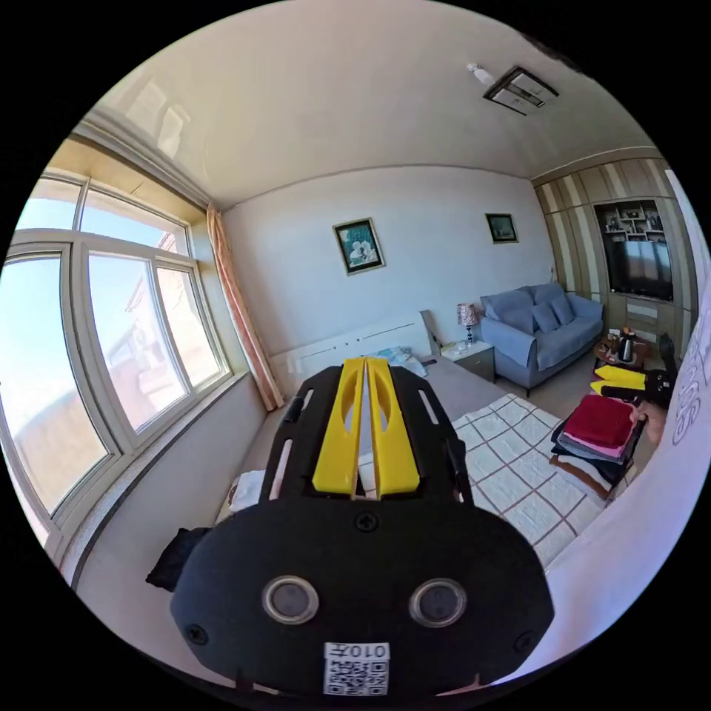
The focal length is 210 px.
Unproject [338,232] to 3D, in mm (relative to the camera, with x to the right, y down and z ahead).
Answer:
(-285, -1931, 2773)

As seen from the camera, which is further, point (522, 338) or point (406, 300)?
point (406, 300)

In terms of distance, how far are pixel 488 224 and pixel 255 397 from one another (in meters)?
4.936

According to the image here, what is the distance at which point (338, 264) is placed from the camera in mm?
2884

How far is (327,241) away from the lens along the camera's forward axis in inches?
109.70

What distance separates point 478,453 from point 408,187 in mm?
3805

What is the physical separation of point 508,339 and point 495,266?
1653mm

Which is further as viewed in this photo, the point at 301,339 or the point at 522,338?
the point at 301,339

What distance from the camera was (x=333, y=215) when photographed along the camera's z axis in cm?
269.8

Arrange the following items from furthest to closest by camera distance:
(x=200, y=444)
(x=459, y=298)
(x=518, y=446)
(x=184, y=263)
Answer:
(x=459, y=298)
(x=184, y=263)
(x=200, y=444)
(x=518, y=446)

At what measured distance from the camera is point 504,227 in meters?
2.949

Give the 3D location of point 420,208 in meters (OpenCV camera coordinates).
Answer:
(1.027, -2.512, 2.779)

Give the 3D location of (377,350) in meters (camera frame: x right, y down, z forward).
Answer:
(0.285, -0.160, 3.022)

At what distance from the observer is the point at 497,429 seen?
3.862 ft

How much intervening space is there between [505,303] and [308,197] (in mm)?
3630

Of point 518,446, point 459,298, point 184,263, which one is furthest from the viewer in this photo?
point 459,298

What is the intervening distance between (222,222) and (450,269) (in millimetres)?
3836

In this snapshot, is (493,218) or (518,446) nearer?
(518,446)

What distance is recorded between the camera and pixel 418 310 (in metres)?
3.115

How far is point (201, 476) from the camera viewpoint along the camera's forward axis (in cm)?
130.1

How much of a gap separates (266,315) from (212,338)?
892 millimetres

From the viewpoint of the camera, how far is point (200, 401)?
193.4 centimetres

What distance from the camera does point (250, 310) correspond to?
2885 millimetres
